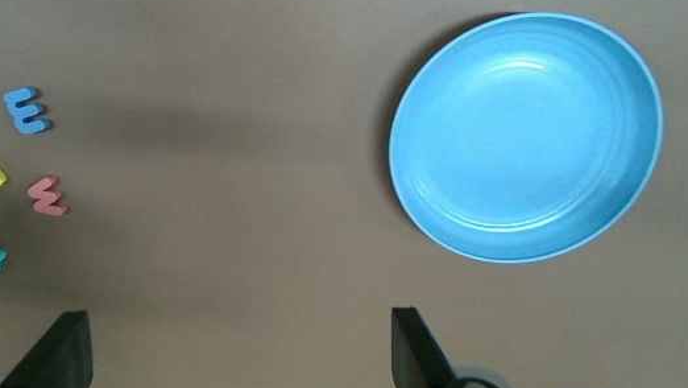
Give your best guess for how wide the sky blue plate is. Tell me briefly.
I'd put it at 19.6 cm.

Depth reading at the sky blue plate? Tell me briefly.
The camera is 39.6 cm from the sky blue plate.

